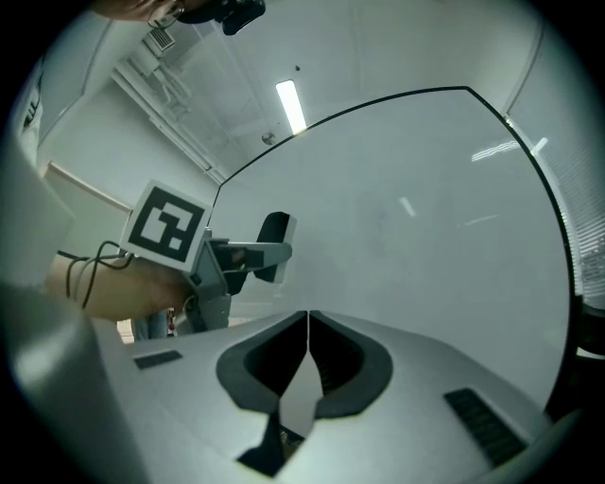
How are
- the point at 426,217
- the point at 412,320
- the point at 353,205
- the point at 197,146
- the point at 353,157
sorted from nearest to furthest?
the point at 412,320
the point at 426,217
the point at 353,205
the point at 353,157
the point at 197,146

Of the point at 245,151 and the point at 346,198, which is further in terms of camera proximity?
the point at 245,151

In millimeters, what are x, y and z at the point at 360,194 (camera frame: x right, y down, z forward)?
(106, -89, 253)

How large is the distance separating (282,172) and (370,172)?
0.266m

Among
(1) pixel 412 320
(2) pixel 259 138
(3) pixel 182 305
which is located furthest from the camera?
(2) pixel 259 138

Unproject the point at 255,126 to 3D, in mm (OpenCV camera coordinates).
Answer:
(-788, -1847, 1865)

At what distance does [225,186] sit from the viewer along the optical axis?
683mm

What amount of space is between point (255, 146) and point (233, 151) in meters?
0.473

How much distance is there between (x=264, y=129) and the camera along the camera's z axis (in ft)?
6.303

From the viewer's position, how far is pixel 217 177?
211.1cm

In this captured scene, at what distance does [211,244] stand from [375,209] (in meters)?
0.248

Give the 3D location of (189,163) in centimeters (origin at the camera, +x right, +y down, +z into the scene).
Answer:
(-189.9, -128.7, 180.2)

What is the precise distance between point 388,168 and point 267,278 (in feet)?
0.955

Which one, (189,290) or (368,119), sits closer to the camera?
(189,290)

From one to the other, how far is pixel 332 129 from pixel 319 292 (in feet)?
1.416

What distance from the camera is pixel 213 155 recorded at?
203.8 centimetres

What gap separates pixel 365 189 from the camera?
0.250 m

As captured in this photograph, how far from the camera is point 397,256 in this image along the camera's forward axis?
0.192 metres

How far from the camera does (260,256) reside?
173mm

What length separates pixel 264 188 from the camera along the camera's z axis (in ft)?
1.449

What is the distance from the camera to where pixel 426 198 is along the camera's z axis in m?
0.185

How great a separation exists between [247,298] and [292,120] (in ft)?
5.707

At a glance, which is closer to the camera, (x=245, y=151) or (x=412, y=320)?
(x=412, y=320)
